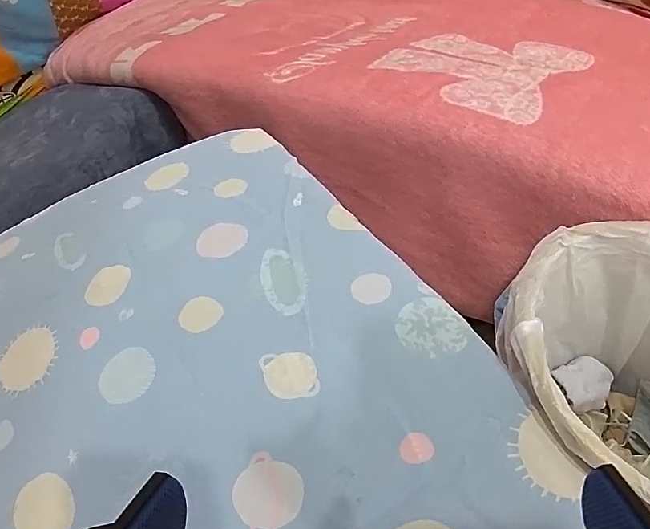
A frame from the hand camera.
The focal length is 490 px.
**Depth to the blue spotted tablecloth seen at x=122, y=370, please.
A: 32.7 centimeters B: 14.9 centimeters**
A

**Where along the depth axis is the spot at x=290, y=505, counting from the camera?
A: 6.3 centimeters B: 12.4 centimeters C: 3.2 centimeters D: 24.4 centimeters**
D

**Distance of the spot at x=560, y=140 from the lens?
A: 4.1 centimeters B: 18.9 centimeters C: 40.9 centimeters D: 8.8 centimeters**
C

**The spot at x=470, y=367: less than 60 centimeters from camera?
A: No B: Yes**
B

**does the spot at x=444, y=93 sit closer to the lens than the spot at x=318, y=17 does
A: No B: Yes**
B

**Give me the direct distance from the blue spotted tablecloth seen at x=122, y=370 to the spot at x=210, y=63.
A: 49.0 centimeters B: 24.1 centimeters**
A

**Report the depth value at the spot at x=210, y=63.
A: 222.6 centimeters B: 65.8 centimeters C: 409.4 centimeters D: 121.1 centimeters**
B

**What depth does the camera see the spot at x=446, y=376 at?
A: 29.2 centimeters B: 51.5 centimeters**
A

